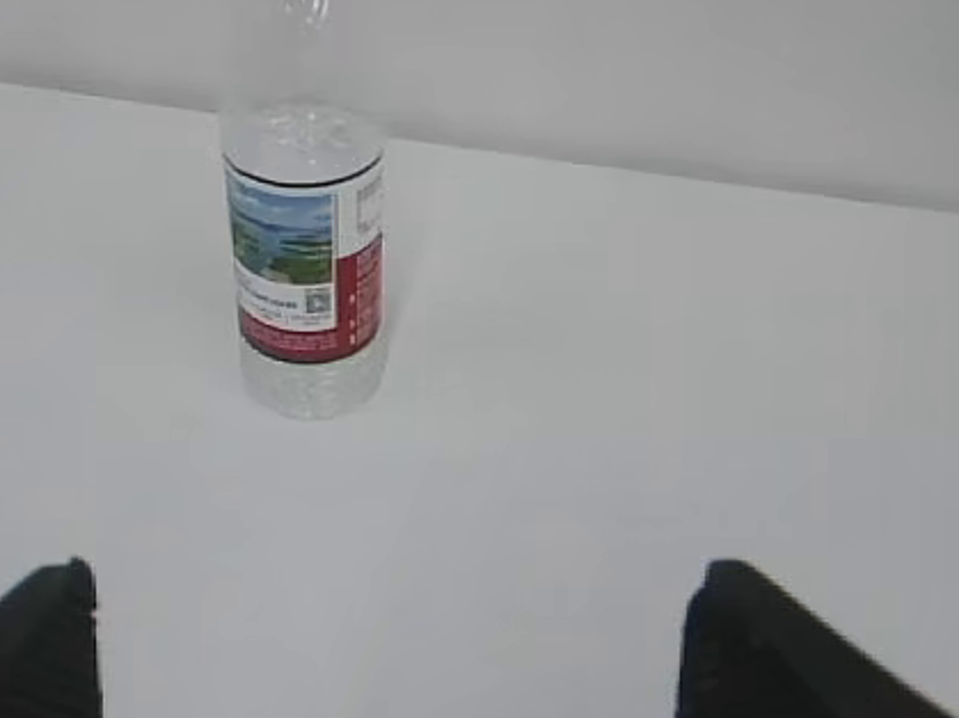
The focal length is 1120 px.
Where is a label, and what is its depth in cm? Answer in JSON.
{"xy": [305, 238], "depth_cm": 42.9}
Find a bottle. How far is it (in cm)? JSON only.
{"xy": [305, 158], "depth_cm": 41.0}
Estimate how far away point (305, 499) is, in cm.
46.7
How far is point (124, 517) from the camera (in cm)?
45.6
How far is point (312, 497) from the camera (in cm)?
46.8
